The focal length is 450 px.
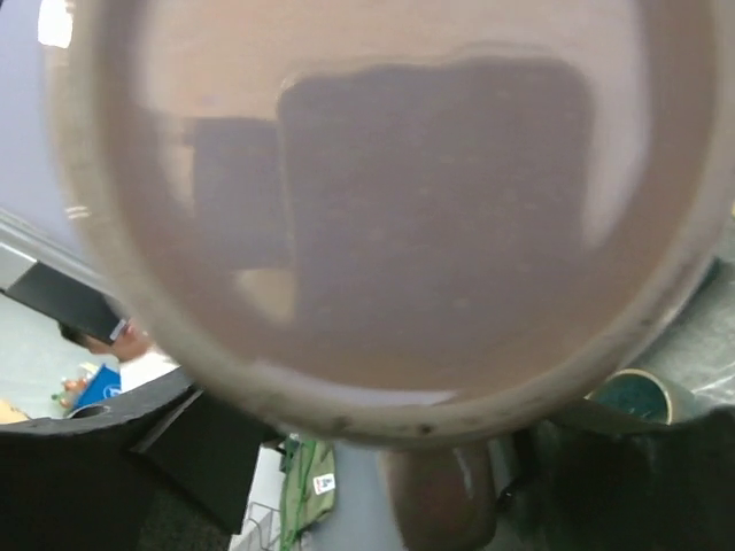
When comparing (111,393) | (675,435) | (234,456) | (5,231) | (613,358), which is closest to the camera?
(675,435)

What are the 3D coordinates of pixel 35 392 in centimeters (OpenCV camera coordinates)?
(-182.4, 63.3, 237.9)

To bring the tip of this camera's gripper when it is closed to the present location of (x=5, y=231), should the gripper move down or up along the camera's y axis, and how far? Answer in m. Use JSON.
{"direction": "up", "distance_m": 0.086}

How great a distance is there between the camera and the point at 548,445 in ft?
0.188

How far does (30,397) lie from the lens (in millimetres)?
2342

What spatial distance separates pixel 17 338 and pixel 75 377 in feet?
1.303

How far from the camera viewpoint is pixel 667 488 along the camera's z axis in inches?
1.54

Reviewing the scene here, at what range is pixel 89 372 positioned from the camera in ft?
8.549

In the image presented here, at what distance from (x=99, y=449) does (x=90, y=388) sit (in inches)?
112.89

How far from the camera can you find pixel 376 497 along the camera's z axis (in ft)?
2.638

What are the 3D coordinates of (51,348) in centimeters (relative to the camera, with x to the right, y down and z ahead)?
(-190.5, 43.9, 260.8)

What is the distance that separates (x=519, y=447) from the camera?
2.77 inches

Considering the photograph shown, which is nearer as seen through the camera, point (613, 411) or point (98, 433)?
point (98, 433)

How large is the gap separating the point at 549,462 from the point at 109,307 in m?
0.964

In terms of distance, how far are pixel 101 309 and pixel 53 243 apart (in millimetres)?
161

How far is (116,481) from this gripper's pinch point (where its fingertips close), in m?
0.096

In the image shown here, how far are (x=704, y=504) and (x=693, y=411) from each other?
0.448m

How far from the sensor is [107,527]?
0.199 ft

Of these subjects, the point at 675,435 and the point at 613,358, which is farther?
the point at 613,358

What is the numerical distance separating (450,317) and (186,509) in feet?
0.188

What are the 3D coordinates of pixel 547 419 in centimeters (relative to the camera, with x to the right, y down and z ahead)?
(2.5, 2.1, 6.6)

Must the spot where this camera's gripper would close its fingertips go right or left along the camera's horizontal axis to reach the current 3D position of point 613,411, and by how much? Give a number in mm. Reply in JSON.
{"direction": "right", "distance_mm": 46}

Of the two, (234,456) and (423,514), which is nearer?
(423,514)

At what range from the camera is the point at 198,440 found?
0.271ft

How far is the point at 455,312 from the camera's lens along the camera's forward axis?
0.069 m

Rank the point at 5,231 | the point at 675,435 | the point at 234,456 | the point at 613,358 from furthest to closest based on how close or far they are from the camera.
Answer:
the point at 5,231, the point at 234,456, the point at 613,358, the point at 675,435

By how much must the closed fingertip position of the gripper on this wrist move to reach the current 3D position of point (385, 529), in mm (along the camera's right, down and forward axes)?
(20, 403, 586)
